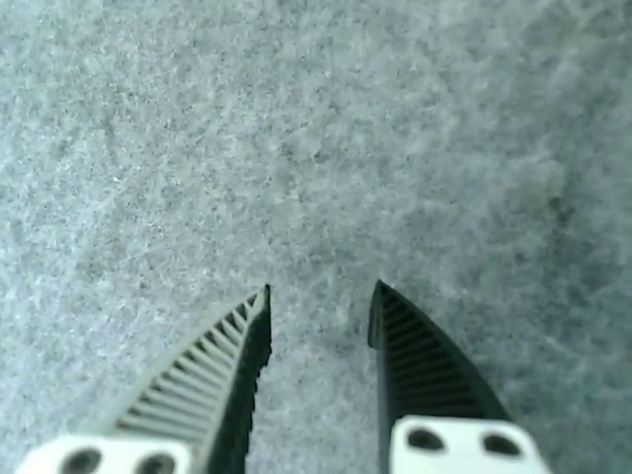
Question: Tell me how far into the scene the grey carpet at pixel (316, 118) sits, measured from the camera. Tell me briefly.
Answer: Around 130 mm.

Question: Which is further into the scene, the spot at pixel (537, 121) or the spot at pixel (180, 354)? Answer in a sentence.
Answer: The spot at pixel (537, 121) sits farther back.

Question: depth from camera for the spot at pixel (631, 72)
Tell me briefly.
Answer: 117 mm.

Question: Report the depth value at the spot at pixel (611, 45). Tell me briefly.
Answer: Looks like 118 mm.

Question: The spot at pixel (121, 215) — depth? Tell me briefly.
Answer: Roughly 141 mm.

